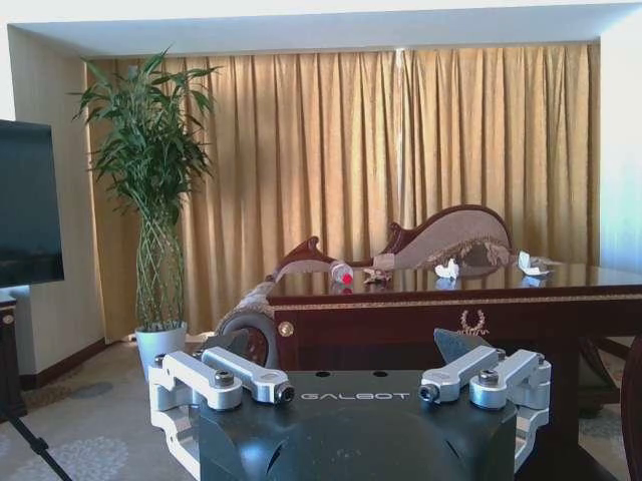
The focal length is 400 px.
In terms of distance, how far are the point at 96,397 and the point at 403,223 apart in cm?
247.2

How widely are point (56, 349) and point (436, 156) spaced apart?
319.8 cm

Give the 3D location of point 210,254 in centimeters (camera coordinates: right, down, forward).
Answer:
(-92.3, 6.6, 323.6)

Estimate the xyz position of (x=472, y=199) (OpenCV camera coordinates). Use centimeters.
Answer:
(123.1, -37.8, 323.2)

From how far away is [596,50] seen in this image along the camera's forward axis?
3184mm

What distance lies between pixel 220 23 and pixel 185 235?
5.284 ft

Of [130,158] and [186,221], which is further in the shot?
[186,221]

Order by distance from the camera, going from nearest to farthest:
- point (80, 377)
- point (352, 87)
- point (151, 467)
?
point (151, 467), point (80, 377), point (352, 87)

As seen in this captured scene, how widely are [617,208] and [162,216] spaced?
10.067ft

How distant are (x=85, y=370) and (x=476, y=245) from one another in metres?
2.816

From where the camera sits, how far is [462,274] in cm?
135.8

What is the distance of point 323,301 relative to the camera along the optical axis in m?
1.132

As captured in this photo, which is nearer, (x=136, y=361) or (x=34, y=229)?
(x=34, y=229)

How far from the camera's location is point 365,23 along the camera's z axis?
100.19 inches

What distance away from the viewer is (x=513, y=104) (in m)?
3.234

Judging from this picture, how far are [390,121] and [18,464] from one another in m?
3.108

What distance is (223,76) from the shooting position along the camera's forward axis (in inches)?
124.80

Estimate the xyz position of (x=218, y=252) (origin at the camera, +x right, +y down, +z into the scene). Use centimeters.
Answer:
(-85.8, 5.0, 324.2)

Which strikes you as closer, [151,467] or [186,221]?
[151,467]

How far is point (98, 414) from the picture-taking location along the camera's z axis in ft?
7.074

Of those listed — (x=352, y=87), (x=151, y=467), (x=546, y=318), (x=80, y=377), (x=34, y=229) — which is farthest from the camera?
(x=352, y=87)

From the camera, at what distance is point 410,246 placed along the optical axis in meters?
2.723

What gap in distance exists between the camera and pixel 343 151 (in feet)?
10.612
